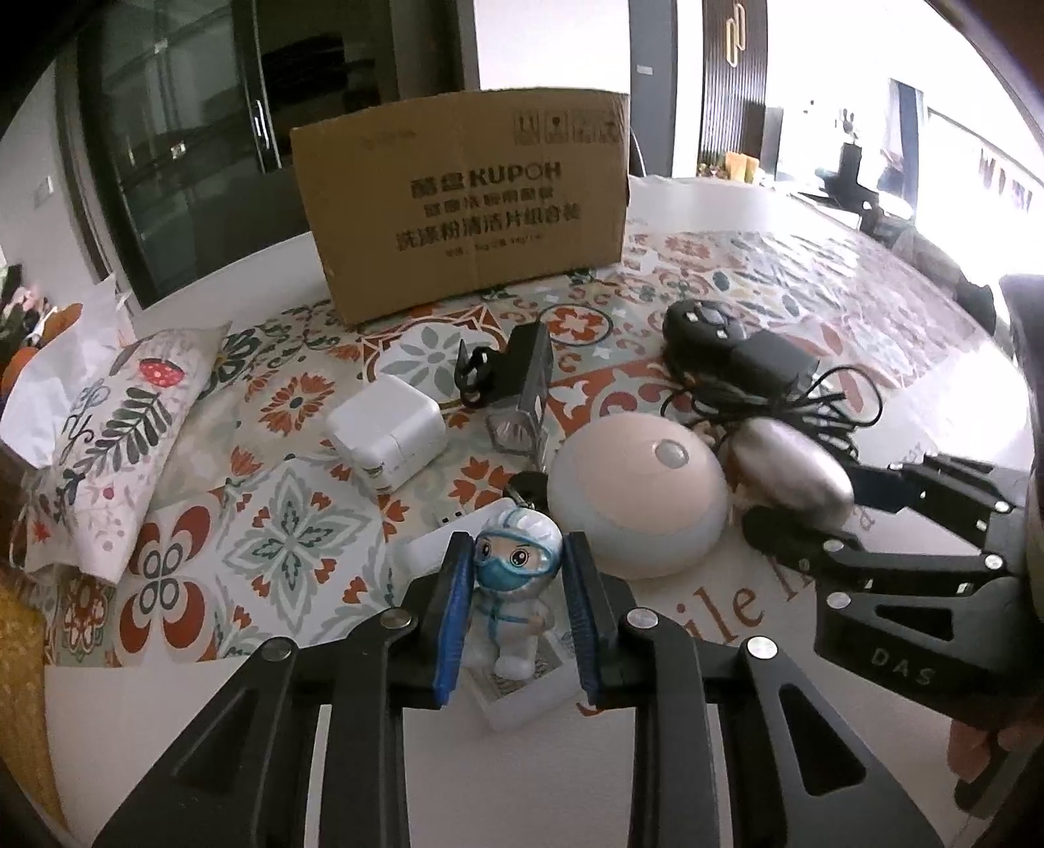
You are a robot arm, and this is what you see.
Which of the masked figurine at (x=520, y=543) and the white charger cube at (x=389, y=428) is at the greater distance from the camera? The white charger cube.
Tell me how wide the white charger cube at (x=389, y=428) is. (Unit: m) About 0.05 m.
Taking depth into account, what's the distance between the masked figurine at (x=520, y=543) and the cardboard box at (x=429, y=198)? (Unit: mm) About 220 mm.
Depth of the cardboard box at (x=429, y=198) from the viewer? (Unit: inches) About 9 in.
